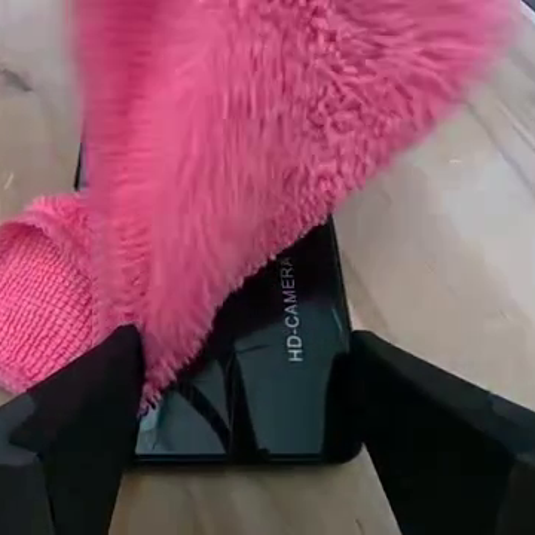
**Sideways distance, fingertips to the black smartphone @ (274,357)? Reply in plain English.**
Around 0.6 cm right.

